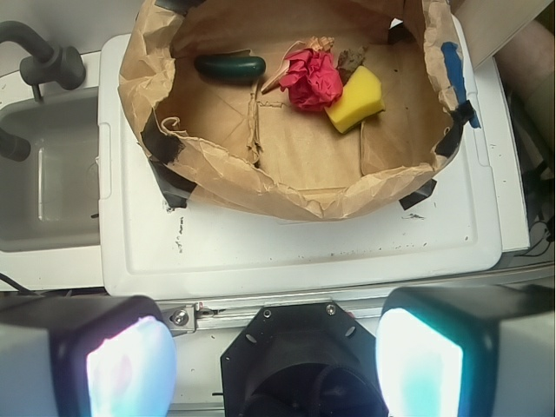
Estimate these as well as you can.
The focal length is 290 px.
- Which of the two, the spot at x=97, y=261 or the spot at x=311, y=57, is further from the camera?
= spot at x=97, y=261
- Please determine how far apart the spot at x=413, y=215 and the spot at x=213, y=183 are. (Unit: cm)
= 21
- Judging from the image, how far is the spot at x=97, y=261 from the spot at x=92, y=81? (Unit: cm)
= 22
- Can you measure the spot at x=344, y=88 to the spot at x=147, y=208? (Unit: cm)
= 23
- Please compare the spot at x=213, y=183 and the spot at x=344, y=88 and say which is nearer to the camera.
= spot at x=213, y=183
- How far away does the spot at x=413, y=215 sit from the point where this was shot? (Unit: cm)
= 28
